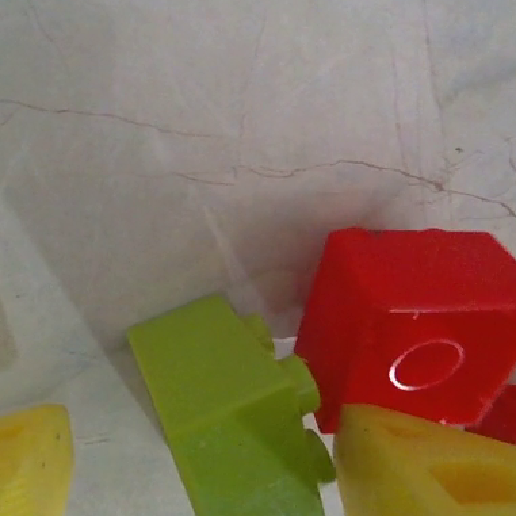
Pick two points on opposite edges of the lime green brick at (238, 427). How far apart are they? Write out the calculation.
Real size: about 2.5 cm
Opposite edges: (172, 454), (317, 396)
Apparent size = sqrt((317 - 172)^2 + (454 - 396)^2) = 156 px
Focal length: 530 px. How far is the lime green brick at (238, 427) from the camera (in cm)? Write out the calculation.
Distance = focal length * real size / apparent size = 530 * 2.5 / 156 = 8.5 cm
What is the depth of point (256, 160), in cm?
9.7
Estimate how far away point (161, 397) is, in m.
0.08
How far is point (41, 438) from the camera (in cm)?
7.7
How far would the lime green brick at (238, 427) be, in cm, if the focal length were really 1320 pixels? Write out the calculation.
Distance = focal length * real size / apparent size = 1320 * 2.5 / 156 = 21.2 cm
